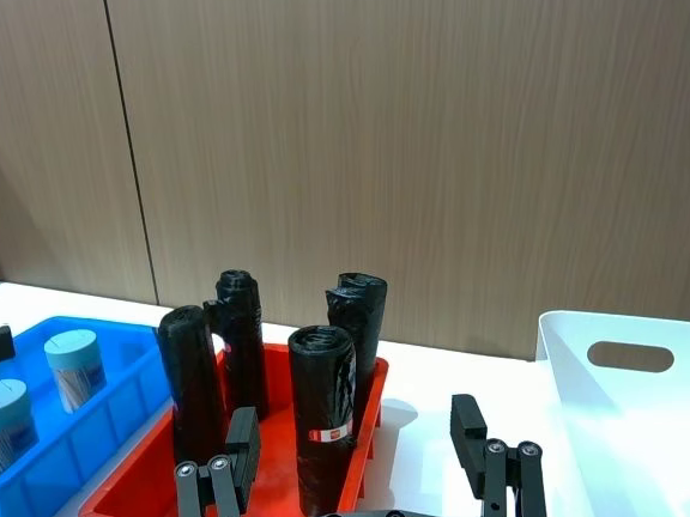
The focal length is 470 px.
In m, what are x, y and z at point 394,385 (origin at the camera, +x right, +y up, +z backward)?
(0.059, -0.151, -0.554)

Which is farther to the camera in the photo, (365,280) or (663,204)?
(663,204)

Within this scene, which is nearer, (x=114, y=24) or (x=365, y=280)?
(x=365, y=280)

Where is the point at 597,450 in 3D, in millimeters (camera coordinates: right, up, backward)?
(243, -185, -447)

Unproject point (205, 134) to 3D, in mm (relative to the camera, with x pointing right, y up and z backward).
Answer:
(-186, 165, -629)

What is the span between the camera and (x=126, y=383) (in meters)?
0.45

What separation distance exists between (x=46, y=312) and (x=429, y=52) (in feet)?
2.22

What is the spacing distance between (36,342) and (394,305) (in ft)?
1.41

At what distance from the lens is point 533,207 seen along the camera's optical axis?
528mm

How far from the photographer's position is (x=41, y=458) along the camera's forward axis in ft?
1.17

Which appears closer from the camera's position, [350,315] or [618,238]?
[350,315]

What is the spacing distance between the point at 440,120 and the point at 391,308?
0.25 m

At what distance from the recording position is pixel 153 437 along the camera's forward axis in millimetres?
369

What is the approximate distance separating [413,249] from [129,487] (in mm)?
393

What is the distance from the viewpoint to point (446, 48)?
50.5 centimetres

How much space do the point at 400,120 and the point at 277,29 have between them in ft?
0.60

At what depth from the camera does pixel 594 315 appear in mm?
466

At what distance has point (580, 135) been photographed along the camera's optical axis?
490mm

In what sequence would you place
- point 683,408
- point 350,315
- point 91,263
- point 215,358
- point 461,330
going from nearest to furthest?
point 215,358 → point 350,315 → point 683,408 → point 461,330 → point 91,263

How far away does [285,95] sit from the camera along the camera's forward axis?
579mm

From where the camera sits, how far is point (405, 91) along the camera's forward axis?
0.53m

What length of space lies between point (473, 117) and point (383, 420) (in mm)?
342

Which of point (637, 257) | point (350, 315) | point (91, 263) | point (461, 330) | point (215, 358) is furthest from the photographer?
point (91, 263)
